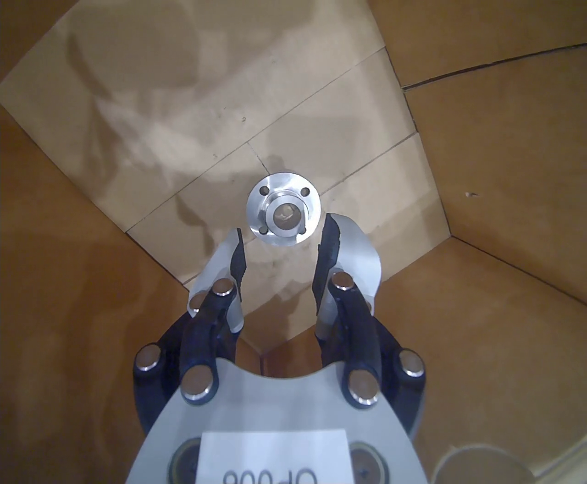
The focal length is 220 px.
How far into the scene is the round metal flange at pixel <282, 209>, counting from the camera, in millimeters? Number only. 173
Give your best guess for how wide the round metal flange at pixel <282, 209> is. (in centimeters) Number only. 5.9
